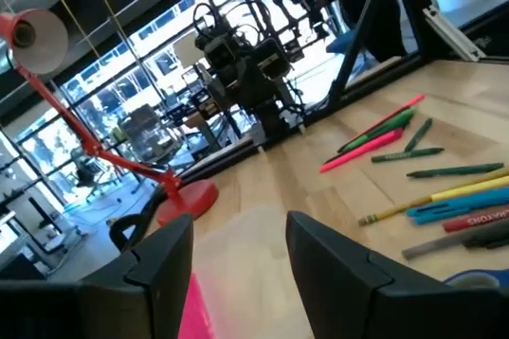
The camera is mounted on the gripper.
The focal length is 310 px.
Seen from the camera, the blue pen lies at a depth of 0.291 meters.
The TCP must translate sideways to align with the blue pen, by 0.218 meters to the right.
